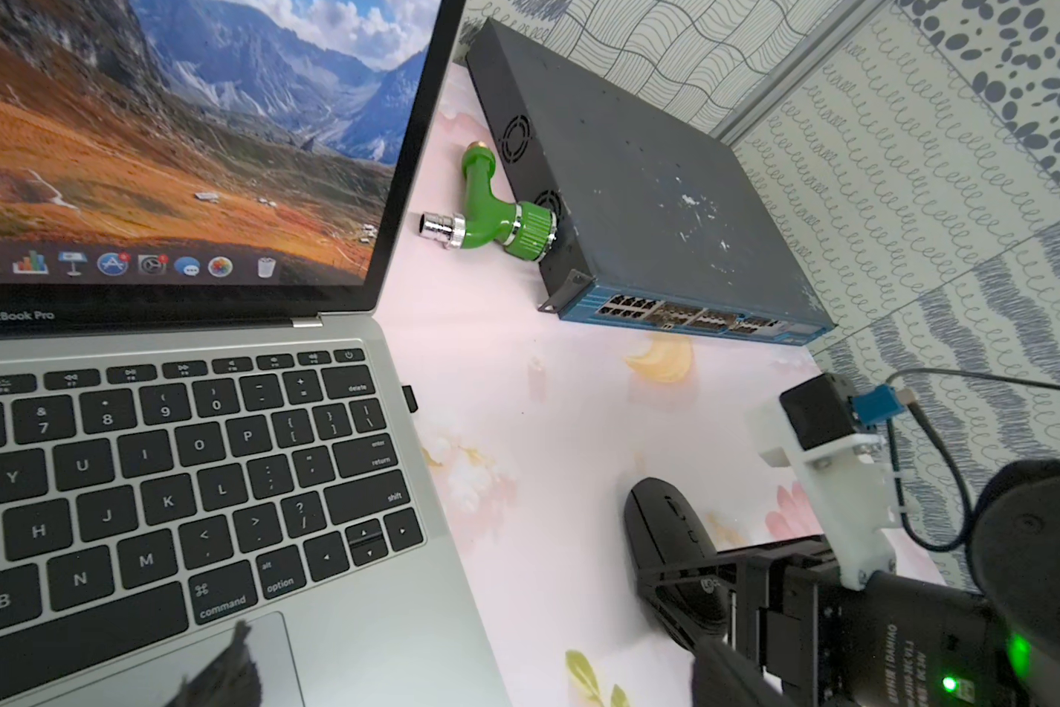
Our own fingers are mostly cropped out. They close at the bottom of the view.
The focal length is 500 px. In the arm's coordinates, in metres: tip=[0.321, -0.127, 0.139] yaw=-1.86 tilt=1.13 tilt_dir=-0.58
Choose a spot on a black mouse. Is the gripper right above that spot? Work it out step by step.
Black mouse: at (674, 547)
Where the gripper would land: (305, 704)
Error right in the picture ~ 0.207 m
Error up in the picture ~ 0.080 m
Picture right, in the arm's axes = (cos(yaw), sin(yaw)) = (cos(-1.86), sin(-1.86)) = (-0.285, -0.958)
Picture up, in the arm's axes = (-sin(yaw), cos(yaw)) = (0.958, -0.285)
Move = error right * picture right + error up * picture up = 0.207 * (-0.285, -0.958) + 0.080 * (0.958, -0.285) = (0.018, -0.221) m
Goal = tip + move = (0.321, -0.127) + (0.018, -0.221) = (0.339, -0.348) m
Distance to move = sqrt(0.018**2 + (-0.221)**2) = 0.222 m
Lined up (within 0.02 m)? 0.222 >= 0.02, so no
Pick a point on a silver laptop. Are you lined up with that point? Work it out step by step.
Silver laptop: at (389, 685)
Where the gripper would land: (305, 704)
Error right in the picture ~ 0.033 m
Error up in the picture ~ 0.007 m
Picture right, in the arm's axes = (cos(yaw), sin(yaw)) = (cos(-1.86), sin(-1.86)) = (-0.285, -0.958)
Picture up, in the arm's axes = (-sin(yaw), cos(yaw)) = (0.958, -0.285)
Move = error right * picture right + error up * picture up = 0.033 * (-0.285, -0.958) + 0.007 * (0.958, -0.285) = (-0.003, -0.034) m
Goal = tip + move = (0.321, -0.127) + (-0.003, -0.034) = (0.318, -0.161) m
Distance to move = sqrt((-0.003)**2 + (-0.034)**2) = 0.034 m
Lined up (within 0.02 m)? 0.034 >= 0.02, so no
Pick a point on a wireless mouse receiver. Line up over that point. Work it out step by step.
Wireless mouse receiver: at (408, 398)
Where the gripper would land: (305, 704)
Error right in the picture ~ 0.032 m
Error up in the picture ~ 0.135 m
Picture right, in the arm's axes = (cos(yaw), sin(yaw)) = (cos(-1.86), sin(-1.86)) = (-0.285, -0.958)
Picture up, in the arm's axes = (-sin(yaw), cos(yaw)) = (0.958, -0.285)
Move = error right * picture right + error up * picture up = 0.032 * (-0.285, -0.958) + 0.135 * (0.958, -0.285) = (0.120, -0.069) m
Goal = tip + move = (0.321, -0.127) + (0.120, -0.069) = (0.441, -0.196) m
Distance to move = sqrt(0.120**2 + (-0.069)**2) = 0.138 m
Already lined up (within 0.02 m)? 0.138 >= 0.02, so no
